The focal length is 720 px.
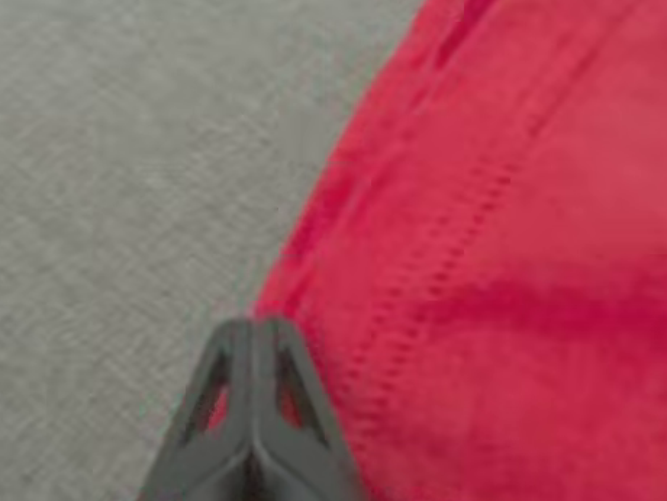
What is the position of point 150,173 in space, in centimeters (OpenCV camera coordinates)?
(-4.0, -1.7, 15.3)

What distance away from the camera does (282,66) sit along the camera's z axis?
0.170 m

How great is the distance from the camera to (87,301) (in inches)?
5.43

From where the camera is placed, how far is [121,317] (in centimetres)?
13.6

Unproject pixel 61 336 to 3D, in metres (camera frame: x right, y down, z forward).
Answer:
(-0.053, 0.017, 0.134)

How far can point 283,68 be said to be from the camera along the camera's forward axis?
6.69 inches

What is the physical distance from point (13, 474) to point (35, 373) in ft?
0.063

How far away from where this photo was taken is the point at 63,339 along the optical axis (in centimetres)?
13.4

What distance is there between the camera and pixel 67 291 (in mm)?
139

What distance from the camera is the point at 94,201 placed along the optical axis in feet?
0.492

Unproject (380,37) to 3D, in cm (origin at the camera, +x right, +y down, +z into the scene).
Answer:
(1.1, -5.0, 17.6)

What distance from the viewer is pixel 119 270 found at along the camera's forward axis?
141 millimetres

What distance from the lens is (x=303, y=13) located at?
7.08 inches
